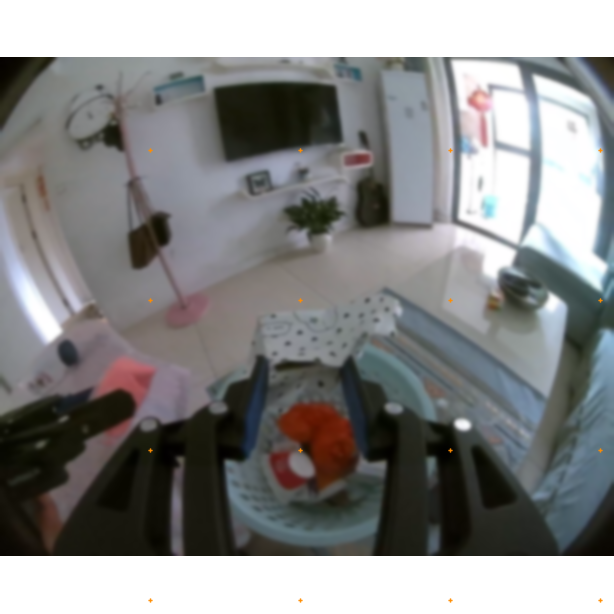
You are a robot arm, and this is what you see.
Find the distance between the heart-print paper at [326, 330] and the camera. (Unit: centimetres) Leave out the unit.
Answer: 14
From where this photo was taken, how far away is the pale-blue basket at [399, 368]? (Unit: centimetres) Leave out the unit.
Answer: 27
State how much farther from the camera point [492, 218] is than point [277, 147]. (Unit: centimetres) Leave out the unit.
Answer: 86
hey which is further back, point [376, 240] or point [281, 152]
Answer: point [376, 240]
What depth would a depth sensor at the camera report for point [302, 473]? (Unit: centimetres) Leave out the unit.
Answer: 28
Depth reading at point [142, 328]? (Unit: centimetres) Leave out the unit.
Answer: 147
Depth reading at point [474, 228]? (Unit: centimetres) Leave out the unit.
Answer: 211
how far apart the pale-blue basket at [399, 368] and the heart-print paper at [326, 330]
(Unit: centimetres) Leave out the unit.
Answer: 18
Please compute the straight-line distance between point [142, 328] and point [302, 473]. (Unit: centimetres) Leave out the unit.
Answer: 172
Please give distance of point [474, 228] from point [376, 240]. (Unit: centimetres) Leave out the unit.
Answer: 136
